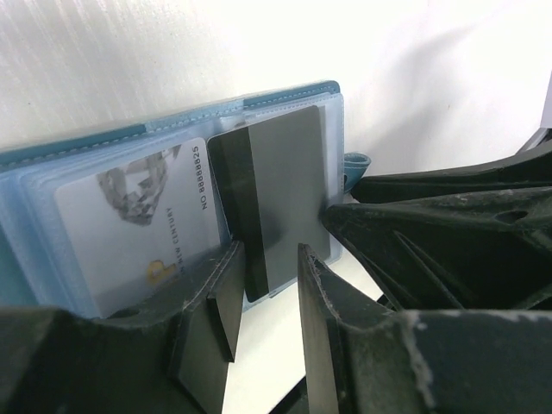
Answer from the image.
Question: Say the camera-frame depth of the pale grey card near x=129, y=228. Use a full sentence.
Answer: The distance from the camera to the pale grey card near x=129, y=228 is 11.1 centimetres.

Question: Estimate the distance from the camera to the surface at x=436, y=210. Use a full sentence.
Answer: Seen from the camera, the surface at x=436, y=210 lies at a depth of 14.4 centimetres.

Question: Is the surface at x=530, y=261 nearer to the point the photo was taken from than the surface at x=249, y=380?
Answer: Yes

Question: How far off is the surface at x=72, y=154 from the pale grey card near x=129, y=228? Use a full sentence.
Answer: The vector from the pale grey card near x=129, y=228 to the surface at x=72, y=154 has a length of 2.8 centimetres.

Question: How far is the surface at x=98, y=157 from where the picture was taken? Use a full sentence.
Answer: The surface at x=98, y=157 sits 10.3 centimetres from the camera.

